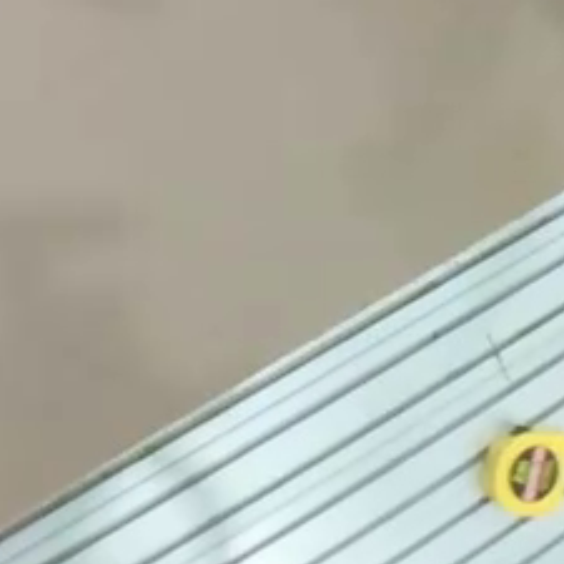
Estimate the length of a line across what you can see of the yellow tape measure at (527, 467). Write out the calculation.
Physical span ≈ 6.3 cm
Opposite edges: (520, 518), (533, 426)
Span in pixels = sqrt((533 - 520)^2 + (518 - 426)^2) = 93 px
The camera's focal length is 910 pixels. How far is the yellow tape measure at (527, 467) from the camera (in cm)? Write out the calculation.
Depth = focal length * physical span / span in pixels = 910 * 6.3 / 93 = 61.6 cm
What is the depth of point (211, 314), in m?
0.404
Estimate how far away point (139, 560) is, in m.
0.550
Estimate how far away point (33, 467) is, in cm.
38.6
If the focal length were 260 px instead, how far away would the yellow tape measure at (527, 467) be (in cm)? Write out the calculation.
Depth = focal length * physical span / span in pixels = 260 * 6.3 / 93 = 17.6 cm
